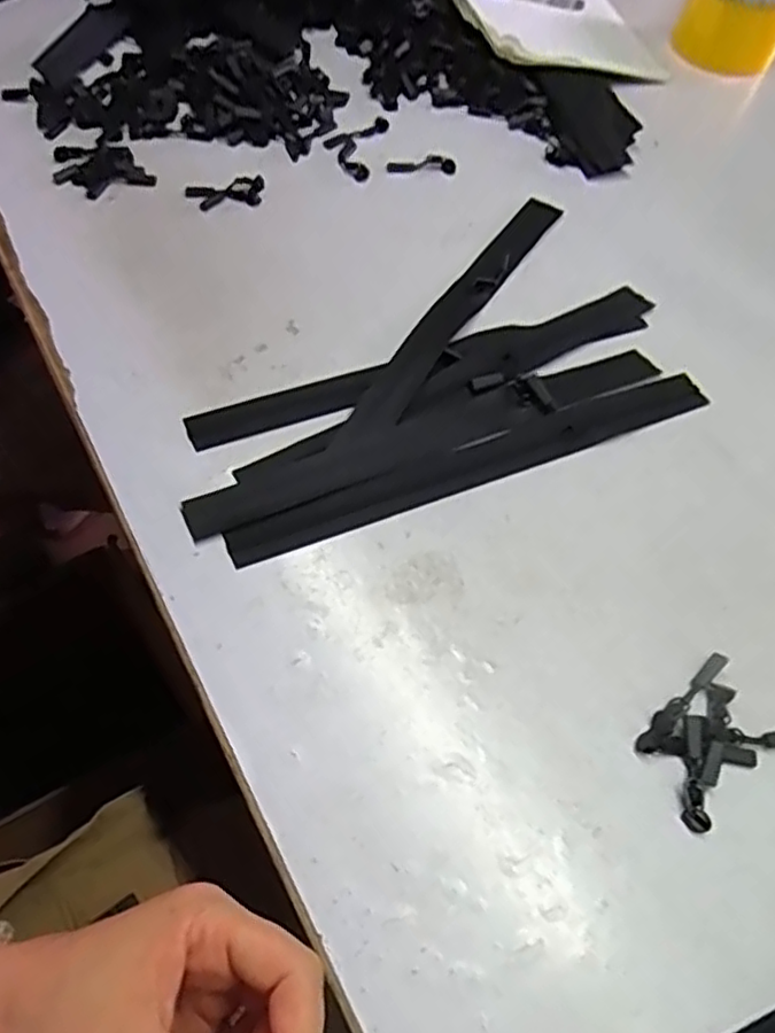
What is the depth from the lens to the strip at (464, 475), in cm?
48.5
